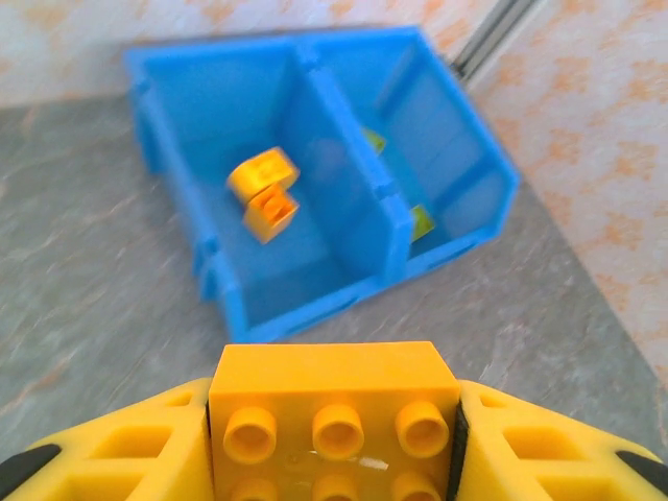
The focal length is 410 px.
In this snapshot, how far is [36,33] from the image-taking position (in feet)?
1.108

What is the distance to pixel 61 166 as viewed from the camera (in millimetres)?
368

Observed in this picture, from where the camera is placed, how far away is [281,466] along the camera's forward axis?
0.077 m

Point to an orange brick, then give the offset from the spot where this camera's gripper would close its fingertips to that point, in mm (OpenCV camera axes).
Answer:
(334,412), offset (0, -6, -20)

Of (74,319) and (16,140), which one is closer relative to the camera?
(74,319)

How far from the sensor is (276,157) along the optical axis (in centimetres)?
40.0

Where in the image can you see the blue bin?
(293, 303)

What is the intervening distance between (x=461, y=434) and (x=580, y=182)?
62.6 centimetres

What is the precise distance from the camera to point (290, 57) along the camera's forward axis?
14.64 inches

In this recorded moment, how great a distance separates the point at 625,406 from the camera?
1.567 ft

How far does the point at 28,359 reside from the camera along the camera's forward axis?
0.996 feet

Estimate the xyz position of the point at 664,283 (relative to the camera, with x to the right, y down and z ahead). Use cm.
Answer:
(43.3, 4.1, 52.5)

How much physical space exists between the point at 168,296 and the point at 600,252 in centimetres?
57.6

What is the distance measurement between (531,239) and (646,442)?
0.863 feet

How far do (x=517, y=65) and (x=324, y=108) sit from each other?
1.361 feet

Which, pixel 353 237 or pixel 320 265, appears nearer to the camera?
pixel 353 237

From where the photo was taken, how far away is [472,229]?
0.456 metres

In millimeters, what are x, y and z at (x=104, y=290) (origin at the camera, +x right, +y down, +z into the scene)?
(-187, 33, 340)

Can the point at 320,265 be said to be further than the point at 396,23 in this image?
No
